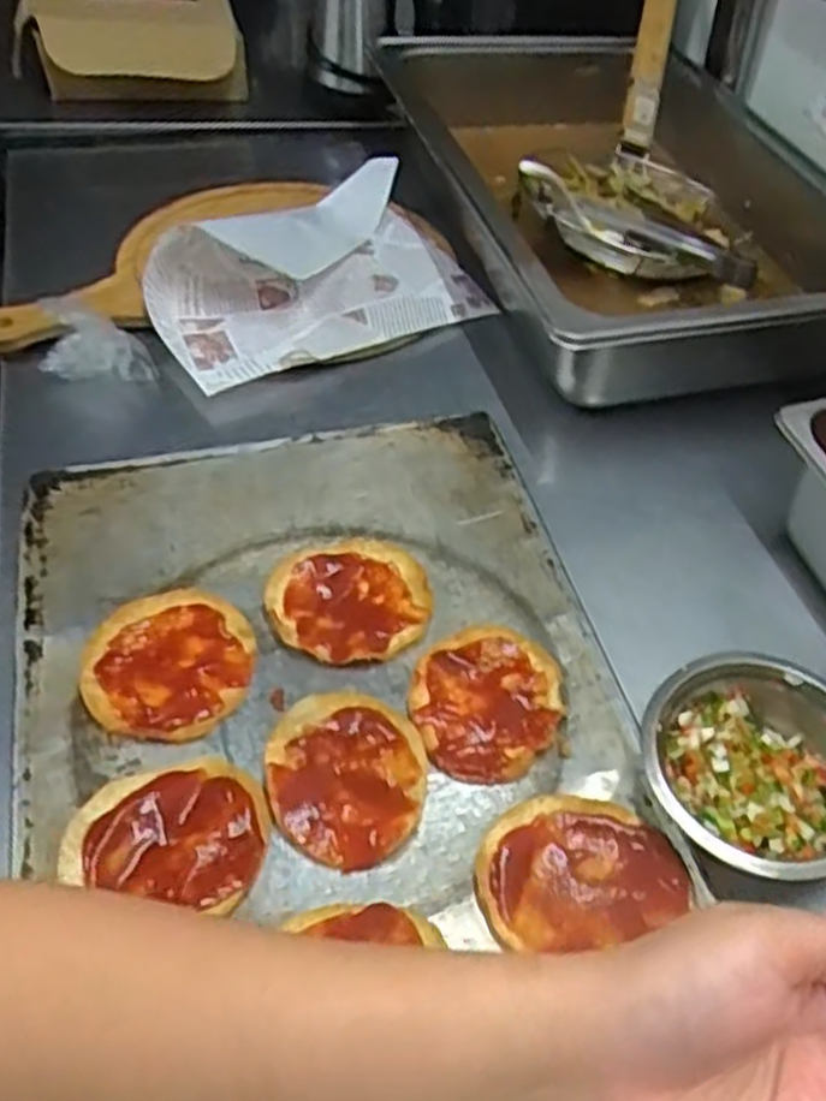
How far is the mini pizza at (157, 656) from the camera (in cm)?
54.1
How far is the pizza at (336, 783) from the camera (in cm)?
50.0
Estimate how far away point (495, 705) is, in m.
0.535
